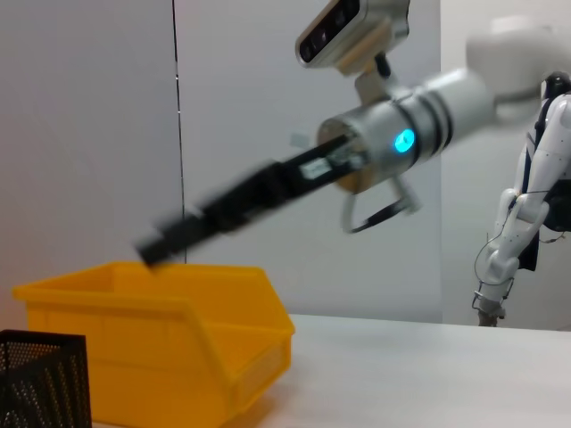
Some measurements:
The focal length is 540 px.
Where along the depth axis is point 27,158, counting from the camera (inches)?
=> Somewhere near 22.2 in.
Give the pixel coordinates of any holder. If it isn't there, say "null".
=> 45,379
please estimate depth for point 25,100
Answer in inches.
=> That's 22.2 in.
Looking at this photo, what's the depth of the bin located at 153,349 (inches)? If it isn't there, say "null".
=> About 17.3 in.
